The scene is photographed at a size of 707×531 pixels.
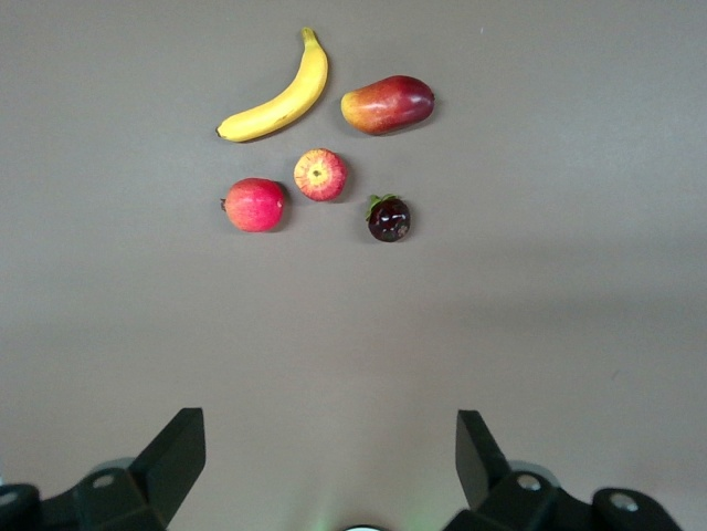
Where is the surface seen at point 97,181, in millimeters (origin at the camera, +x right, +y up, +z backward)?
(-398, 135, -652)

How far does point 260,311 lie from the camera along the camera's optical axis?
66.6cm

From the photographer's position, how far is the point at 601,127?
0.578 metres

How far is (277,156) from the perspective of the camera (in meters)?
0.623

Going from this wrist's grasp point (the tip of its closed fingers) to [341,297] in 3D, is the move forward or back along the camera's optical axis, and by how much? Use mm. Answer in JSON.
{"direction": "forward", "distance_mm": 487}

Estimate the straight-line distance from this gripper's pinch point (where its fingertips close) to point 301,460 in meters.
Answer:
0.604

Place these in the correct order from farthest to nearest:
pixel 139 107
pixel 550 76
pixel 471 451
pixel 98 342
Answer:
pixel 98 342
pixel 139 107
pixel 550 76
pixel 471 451

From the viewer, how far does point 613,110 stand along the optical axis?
1.879 ft

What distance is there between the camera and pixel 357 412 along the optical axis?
0.682 metres

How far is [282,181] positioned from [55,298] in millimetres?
424

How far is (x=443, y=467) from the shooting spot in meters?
0.686

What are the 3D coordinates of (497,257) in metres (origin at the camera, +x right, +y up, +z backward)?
(0.204, 0.019, -0.620)

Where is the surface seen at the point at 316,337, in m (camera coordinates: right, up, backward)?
(-0.063, -0.105, -0.666)

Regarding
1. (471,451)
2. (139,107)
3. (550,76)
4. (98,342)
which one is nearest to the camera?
(471,451)

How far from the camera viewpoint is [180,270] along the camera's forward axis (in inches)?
26.23

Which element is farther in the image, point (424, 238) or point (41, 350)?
point (41, 350)

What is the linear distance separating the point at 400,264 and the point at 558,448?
1.250ft

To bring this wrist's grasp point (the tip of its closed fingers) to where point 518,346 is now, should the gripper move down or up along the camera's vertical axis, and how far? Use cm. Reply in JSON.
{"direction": "down", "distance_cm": 5.2}

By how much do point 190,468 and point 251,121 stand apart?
526mm

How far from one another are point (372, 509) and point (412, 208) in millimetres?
500

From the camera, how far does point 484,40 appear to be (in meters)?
0.572

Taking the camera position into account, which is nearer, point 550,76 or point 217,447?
point 550,76

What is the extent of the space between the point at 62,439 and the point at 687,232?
1.044 meters

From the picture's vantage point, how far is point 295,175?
22.28 inches

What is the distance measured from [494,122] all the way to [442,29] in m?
0.143

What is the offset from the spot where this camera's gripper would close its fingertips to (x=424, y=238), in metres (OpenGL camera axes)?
(0.109, 0.109, -0.460)

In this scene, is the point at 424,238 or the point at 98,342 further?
the point at 98,342
